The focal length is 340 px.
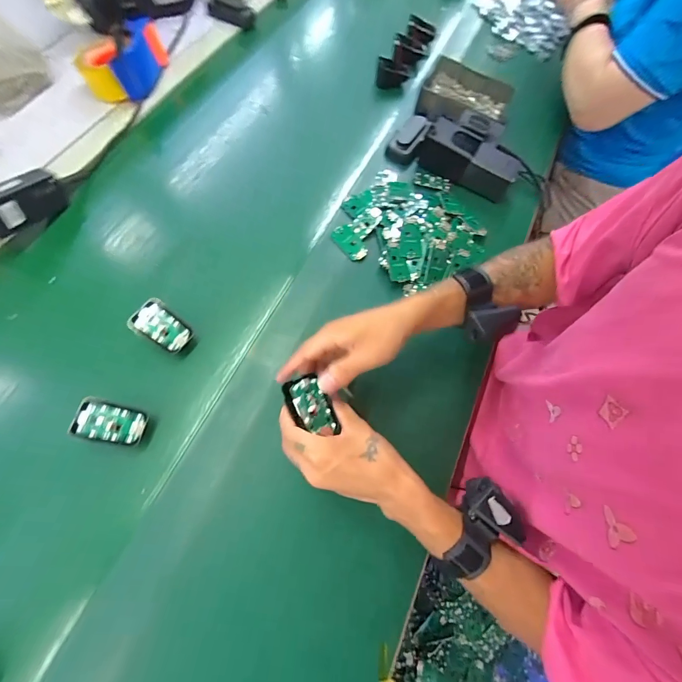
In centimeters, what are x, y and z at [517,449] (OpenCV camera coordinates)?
(20.7, 12.7, 39.3)

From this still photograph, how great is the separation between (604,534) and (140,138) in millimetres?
820

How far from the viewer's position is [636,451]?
0.225 meters

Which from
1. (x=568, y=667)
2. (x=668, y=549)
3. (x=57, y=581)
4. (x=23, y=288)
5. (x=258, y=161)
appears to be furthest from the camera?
(x=258, y=161)

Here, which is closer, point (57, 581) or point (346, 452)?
point (346, 452)

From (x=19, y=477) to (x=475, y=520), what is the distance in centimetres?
67.6

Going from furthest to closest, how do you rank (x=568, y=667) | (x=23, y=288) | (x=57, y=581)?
(x=23, y=288) → (x=57, y=581) → (x=568, y=667)

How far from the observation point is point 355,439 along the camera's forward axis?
0.328 m

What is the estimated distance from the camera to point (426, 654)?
0.607m

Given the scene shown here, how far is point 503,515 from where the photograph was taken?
31.5 centimetres

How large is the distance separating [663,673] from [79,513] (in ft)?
2.330

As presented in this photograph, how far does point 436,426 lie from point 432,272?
22.1cm

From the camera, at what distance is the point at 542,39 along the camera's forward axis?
79.3 centimetres

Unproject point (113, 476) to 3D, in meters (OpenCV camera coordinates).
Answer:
(-0.406, 0.241, 0.597)

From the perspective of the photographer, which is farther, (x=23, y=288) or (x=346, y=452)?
(x=23, y=288)

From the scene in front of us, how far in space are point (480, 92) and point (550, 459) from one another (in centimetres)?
70.3

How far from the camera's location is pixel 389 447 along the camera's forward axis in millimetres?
331

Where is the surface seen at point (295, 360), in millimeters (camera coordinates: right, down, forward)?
(-48, 21, 357)

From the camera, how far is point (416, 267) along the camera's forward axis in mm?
495

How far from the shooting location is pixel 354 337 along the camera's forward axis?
34.1cm

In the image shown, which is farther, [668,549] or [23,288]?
[23,288]

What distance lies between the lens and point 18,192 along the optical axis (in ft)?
1.483

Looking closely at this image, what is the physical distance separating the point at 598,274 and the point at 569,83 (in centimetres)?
48.2
